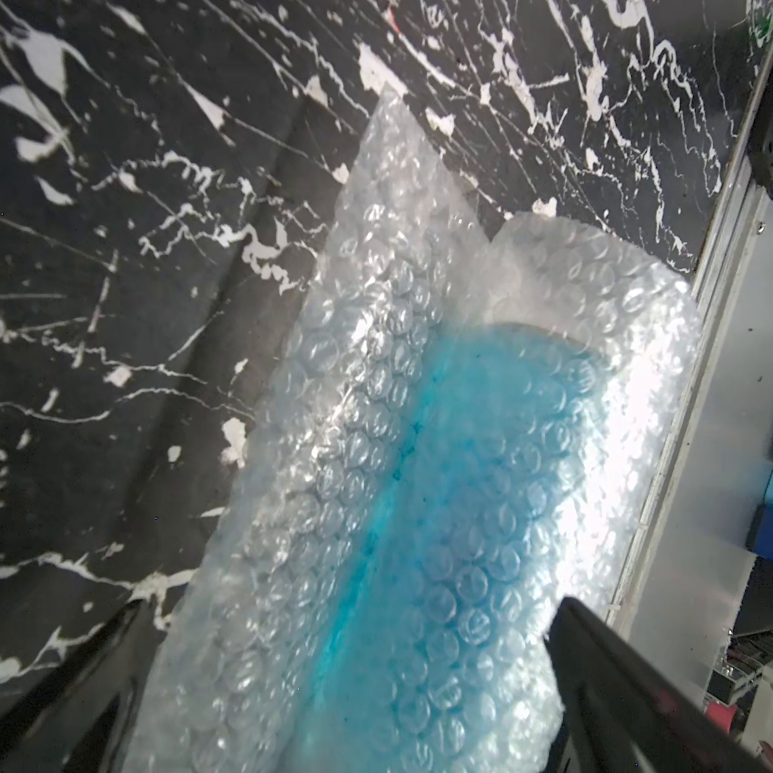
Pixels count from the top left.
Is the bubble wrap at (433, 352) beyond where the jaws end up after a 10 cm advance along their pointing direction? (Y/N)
N.

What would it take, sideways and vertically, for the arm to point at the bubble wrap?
Roughly 2.6 cm right and 2.9 cm up.

